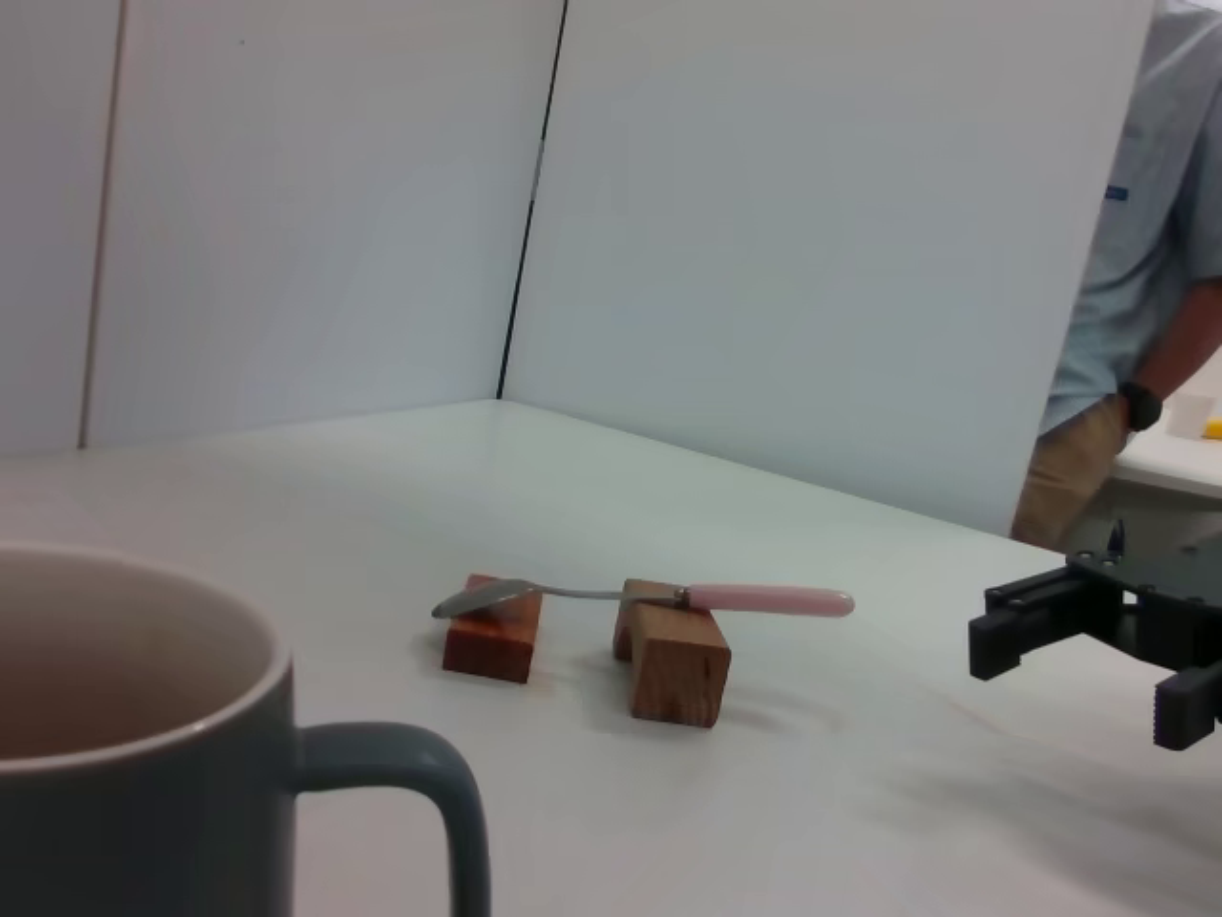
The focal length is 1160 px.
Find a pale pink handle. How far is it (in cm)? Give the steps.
Pixel: (778, 600)
Edge pixels: (689, 598), (854, 603)
Apparent size = √((854 − 689)² + (603 − 598)²) = 165 px
True size ≈ 5.9 cm
Distance from the camera = focal length × true size / apparent size = 1160 × 5.9 / 165 = 41.5 cm
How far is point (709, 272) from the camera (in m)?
0.838
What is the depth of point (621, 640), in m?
0.435
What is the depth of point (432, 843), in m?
0.295
